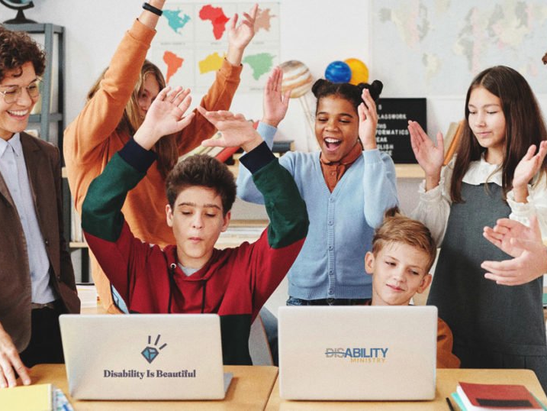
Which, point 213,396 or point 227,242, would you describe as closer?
point 213,396

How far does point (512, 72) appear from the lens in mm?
2052

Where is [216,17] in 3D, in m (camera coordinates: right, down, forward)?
(-0.27, -0.87, 3.48)

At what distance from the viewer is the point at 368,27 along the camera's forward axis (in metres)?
3.43

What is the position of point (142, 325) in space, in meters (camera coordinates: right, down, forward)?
(-0.27, 0.24, 1.52)

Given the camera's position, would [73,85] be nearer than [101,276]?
No

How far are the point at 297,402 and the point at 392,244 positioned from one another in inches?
24.6

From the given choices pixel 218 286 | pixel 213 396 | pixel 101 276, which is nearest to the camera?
pixel 213 396

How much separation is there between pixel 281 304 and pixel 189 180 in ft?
4.47

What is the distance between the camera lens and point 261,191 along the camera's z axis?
190cm

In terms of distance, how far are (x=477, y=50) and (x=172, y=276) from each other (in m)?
2.05

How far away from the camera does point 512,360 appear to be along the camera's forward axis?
202 cm

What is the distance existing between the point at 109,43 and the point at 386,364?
2.52 m

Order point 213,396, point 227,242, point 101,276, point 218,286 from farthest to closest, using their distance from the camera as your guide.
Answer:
point 227,242 > point 101,276 > point 218,286 > point 213,396

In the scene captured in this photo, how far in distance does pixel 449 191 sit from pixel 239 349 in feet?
2.45

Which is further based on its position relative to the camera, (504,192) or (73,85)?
(73,85)

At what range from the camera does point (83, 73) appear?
358cm

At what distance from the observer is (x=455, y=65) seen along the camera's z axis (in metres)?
3.40

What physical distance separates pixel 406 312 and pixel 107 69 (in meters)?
1.19

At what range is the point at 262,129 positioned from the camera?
2260 millimetres

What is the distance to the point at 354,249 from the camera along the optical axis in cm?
222

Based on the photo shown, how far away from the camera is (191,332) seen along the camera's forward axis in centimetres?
152

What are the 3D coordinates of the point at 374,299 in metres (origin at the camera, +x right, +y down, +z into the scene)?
(0.28, 0.26, 2.05)
